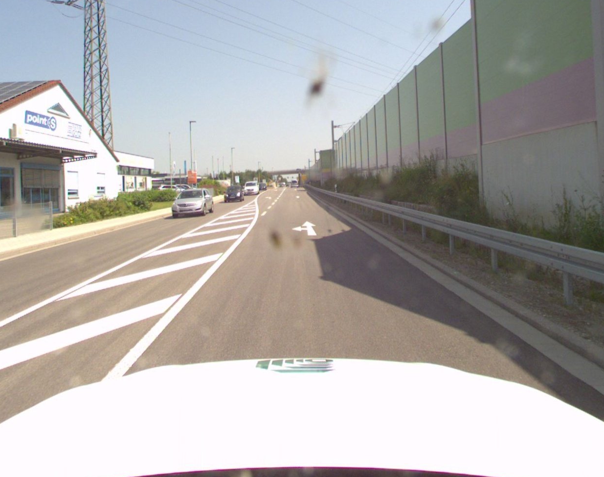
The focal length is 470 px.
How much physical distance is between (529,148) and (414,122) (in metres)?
13.8

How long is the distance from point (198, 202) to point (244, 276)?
1793 cm

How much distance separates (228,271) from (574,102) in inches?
257

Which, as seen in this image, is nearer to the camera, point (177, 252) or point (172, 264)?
point (172, 264)

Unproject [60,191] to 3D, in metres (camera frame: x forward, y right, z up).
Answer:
(30.90, -16.07, 3.16)

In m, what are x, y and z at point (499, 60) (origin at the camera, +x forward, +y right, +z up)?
(10.46, 4.46, 3.98)

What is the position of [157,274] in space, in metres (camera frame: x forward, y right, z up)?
(8.43, -2.57, -0.59)

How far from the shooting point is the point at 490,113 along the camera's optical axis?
11190 mm

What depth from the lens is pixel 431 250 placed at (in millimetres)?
10191

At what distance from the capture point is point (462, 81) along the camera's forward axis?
16.5 metres

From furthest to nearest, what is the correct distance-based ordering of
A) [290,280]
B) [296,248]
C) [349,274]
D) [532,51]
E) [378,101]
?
[378,101]
[296,248]
[532,51]
[349,274]
[290,280]

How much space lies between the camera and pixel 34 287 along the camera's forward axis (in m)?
7.75

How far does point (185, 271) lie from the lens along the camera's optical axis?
8.44 m

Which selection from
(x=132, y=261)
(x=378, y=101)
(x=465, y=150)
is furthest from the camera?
(x=378, y=101)

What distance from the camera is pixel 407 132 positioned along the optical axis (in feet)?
80.0

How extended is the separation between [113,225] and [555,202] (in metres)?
17.2

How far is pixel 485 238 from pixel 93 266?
24.2 ft

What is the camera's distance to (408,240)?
11829 millimetres

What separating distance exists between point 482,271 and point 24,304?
686cm

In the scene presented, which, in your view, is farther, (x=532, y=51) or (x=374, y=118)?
(x=374, y=118)

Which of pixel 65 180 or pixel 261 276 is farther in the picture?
pixel 65 180

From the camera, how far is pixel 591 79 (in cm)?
733

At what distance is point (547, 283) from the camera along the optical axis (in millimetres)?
6831
